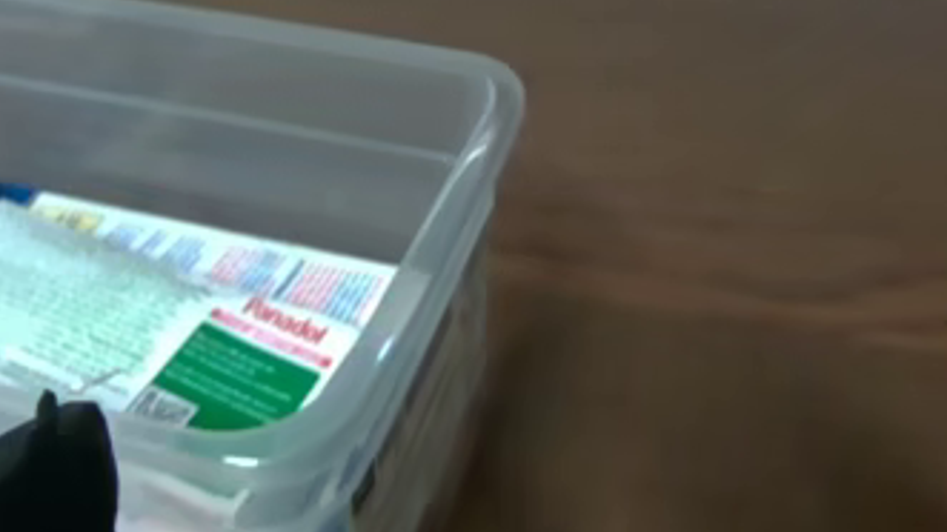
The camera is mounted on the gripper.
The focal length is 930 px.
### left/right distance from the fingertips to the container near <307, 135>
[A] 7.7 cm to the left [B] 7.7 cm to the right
[A]

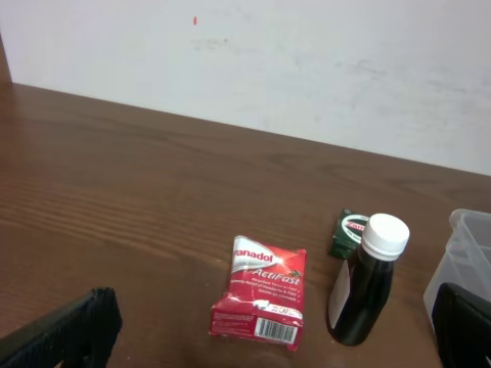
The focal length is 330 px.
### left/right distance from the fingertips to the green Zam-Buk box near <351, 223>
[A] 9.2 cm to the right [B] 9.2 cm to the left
[A]

